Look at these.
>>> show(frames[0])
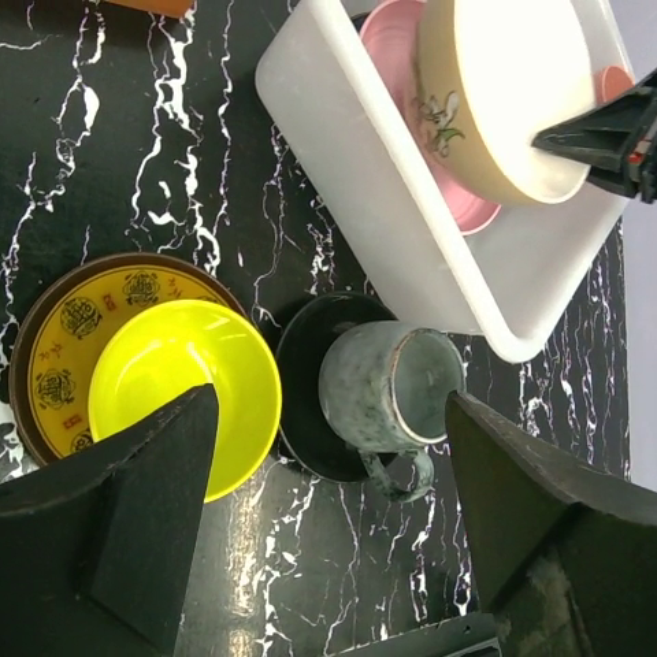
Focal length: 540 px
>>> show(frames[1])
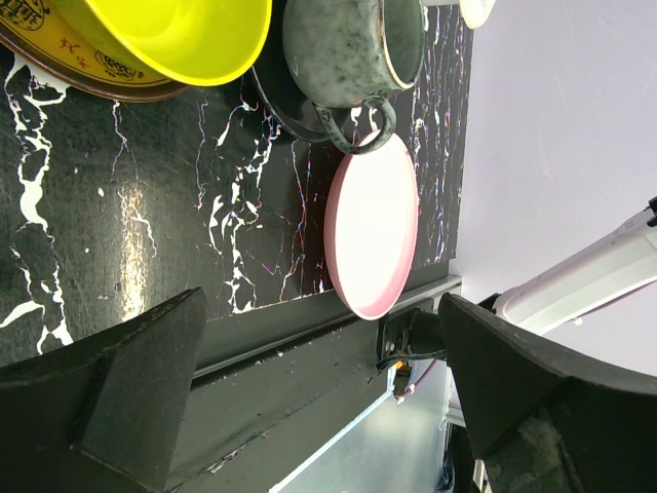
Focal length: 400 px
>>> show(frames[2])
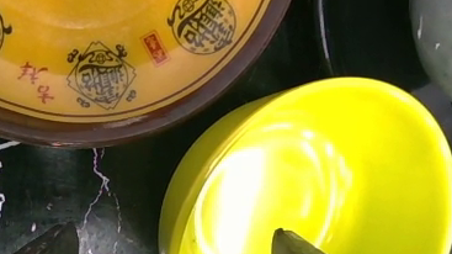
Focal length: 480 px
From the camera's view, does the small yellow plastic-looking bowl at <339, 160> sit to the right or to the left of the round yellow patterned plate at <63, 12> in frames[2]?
right
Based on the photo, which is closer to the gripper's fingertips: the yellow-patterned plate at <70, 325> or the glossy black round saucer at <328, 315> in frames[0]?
yellow-patterned plate
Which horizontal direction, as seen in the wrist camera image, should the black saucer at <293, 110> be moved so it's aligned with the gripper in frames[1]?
right
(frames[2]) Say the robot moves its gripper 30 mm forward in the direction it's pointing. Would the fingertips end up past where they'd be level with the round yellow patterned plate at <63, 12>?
no
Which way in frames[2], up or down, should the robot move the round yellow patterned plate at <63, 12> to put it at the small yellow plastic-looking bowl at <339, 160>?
down
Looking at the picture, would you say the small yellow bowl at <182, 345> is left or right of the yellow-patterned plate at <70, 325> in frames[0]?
right
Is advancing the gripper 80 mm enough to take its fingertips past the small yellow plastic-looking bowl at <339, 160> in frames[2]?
yes
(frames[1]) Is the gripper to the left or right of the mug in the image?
left
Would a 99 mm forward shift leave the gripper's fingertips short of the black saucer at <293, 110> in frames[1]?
yes
